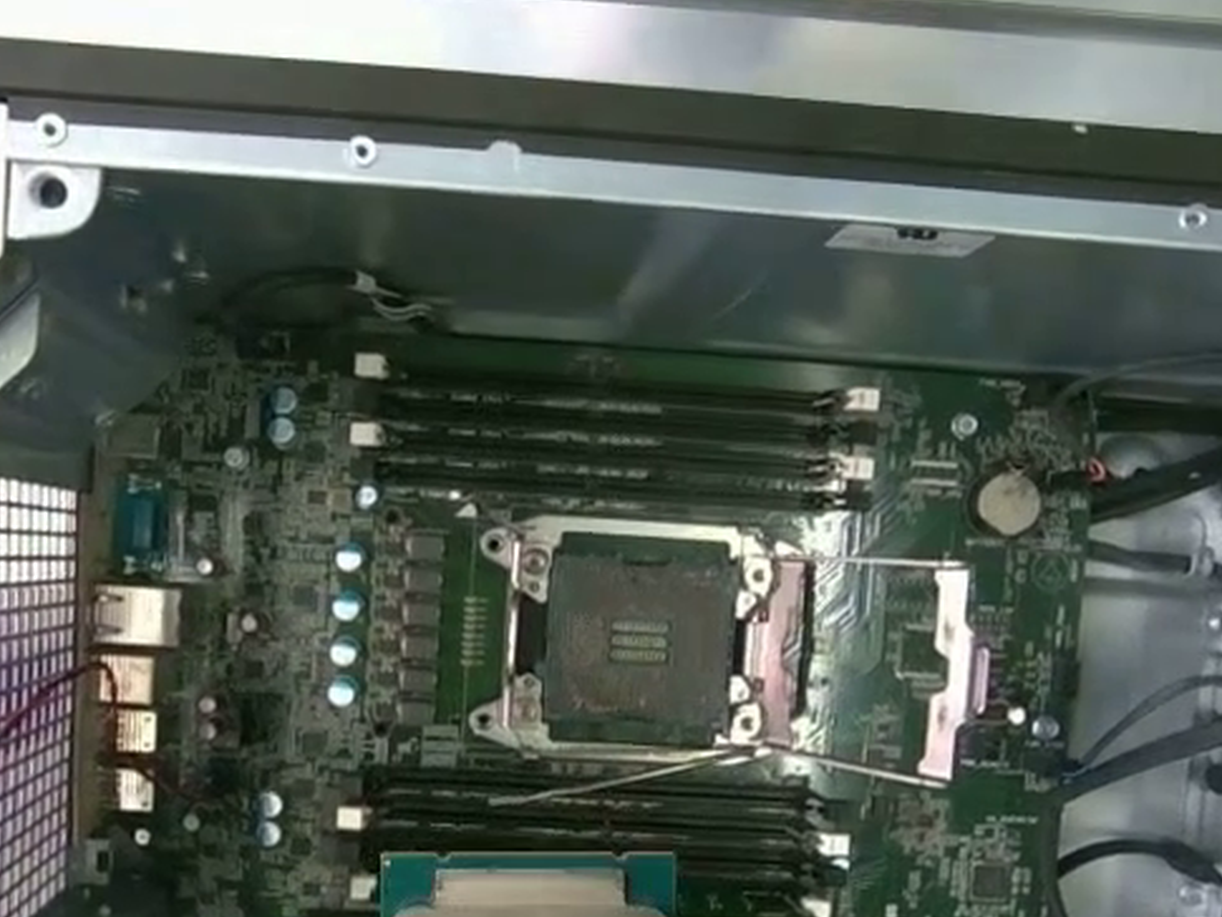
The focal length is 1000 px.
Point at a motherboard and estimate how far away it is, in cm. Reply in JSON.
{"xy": [447, 593], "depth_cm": 31.6}
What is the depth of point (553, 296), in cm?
25.5
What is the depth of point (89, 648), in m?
0.28
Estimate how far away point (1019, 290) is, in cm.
23.1
